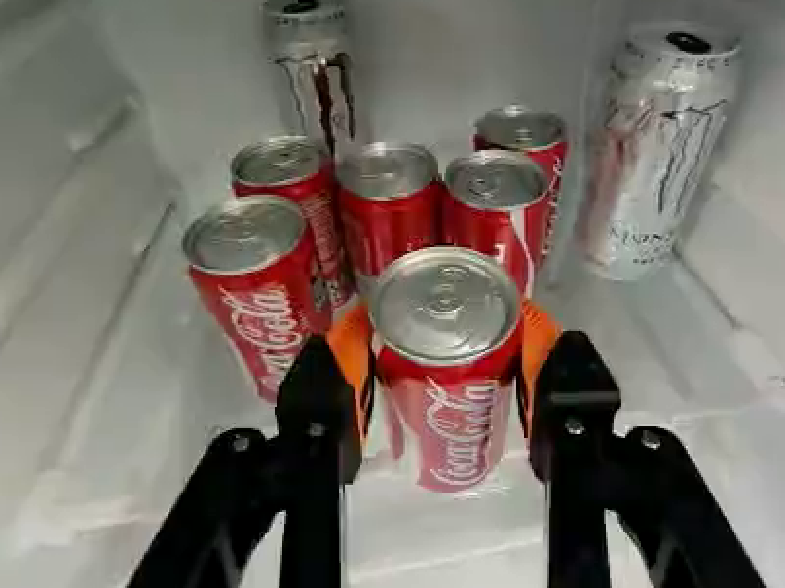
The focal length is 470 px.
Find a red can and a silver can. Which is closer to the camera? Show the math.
Red can: at (256, 277), depth ≈ 19.5 cm
Silver can: at (676, 69), depth ≈ 22.6 cm
Comparison: 19.5 < 22.6
Answer: red can
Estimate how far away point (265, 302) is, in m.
0.20
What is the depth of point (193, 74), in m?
0.35
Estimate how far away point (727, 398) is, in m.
0.26
